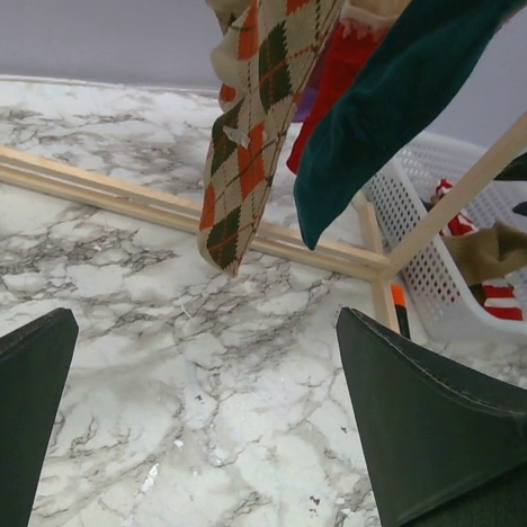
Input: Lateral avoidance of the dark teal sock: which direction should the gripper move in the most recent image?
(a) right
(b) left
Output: (b)
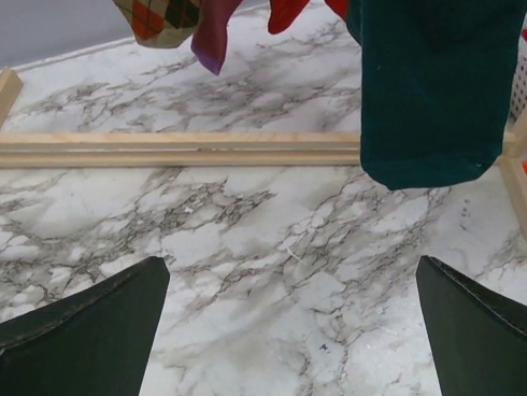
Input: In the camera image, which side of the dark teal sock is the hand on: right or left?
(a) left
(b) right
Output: (a)
